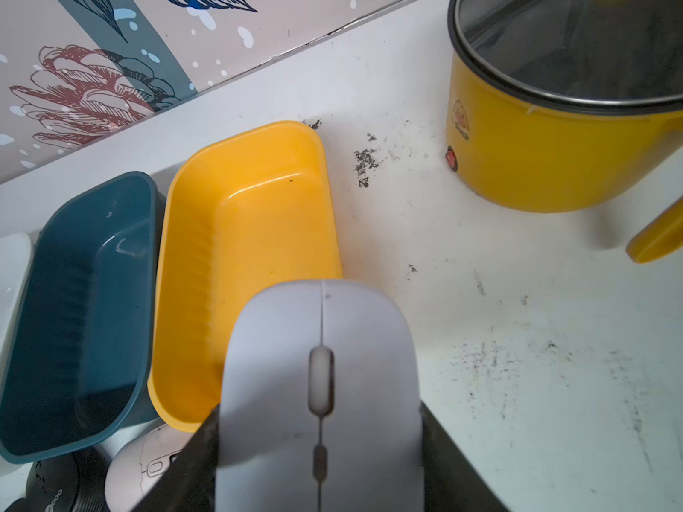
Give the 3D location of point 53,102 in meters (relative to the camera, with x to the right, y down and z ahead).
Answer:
(-0.472, -0.234, 0.429)

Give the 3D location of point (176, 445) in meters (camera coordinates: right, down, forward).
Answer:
(-0.132, 0.141, 0.219)

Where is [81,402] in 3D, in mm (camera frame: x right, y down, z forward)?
(-276, 145, 283)

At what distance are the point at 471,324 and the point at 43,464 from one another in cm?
40.3

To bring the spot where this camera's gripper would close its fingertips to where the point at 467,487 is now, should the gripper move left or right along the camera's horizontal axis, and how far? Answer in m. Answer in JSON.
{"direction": "right", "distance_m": 0.034}

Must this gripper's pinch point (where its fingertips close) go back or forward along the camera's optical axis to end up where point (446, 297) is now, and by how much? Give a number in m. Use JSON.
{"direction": "forward", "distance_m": 0.157}

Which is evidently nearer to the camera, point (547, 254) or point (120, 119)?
point (547, 254)

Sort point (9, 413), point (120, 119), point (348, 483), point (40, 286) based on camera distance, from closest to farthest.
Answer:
1. point (348, 483)
2. point (9, 413)
3. point (40, 286)
4. point (120, 119)

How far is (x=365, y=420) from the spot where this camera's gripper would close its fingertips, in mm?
26

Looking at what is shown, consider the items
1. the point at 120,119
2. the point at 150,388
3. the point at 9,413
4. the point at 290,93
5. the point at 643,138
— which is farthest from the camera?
the point at 120,119

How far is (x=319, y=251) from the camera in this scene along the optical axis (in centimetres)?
28.7

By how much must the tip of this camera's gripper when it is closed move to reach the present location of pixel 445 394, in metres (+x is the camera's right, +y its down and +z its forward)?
(0.086, 0.050, 0.133)

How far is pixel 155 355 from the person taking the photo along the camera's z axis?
0.215m

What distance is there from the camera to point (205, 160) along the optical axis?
0.287 meters

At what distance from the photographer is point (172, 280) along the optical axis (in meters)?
0.248

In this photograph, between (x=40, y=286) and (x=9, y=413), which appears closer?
(x=9, y=413)

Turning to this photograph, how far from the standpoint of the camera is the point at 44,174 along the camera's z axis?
17.79 inches

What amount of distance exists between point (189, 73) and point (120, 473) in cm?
49.8

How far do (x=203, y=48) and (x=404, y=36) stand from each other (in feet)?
0.978

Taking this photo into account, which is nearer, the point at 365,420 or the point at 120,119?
the point at 365,420

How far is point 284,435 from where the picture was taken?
7.3 cm

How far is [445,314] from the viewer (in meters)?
0.248

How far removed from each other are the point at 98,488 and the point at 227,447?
0.287 metres

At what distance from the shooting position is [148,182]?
28.1 cm

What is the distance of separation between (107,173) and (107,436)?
0.376m

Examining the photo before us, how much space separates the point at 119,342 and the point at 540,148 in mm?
415

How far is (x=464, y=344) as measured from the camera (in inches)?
9.37
